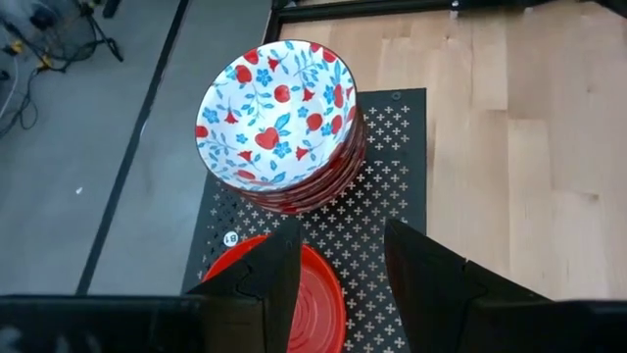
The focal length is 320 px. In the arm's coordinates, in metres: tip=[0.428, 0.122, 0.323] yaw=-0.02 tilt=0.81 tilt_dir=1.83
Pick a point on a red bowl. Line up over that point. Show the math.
Red bowl: pixel (318, 302)
Spot straight below the gripper: (398, 298)
Gap right in the picture ≈ -0.052 m
Gap up in the picture ≈ -0.013 m
Picture right, in the arm's axes = (cos(yaw), sin(yaw)) = (cos(-0.02), sin(-0.02)) = (1.000, -0.020)
Picture up, in the arm's axes = (-sin(yaw), cos(yaw)) = (0.020, 1.000)
Move = gap right × picture right + gap up × picture up = -0.052 × (1.000, -0.020) + (-0.013) × (0.020, 1.000) = (-0.052, -0.012) m
Target = tip + move = (0.428, 0.122) + (-0.052, -0.012) = (0.376, 0.110) m
Length of the move = √((-0.052)² + (-0.012)²) = 0.053 m
Lined up to begin with (within 0.02 m)? 0.053 ≥ 0.02, so no
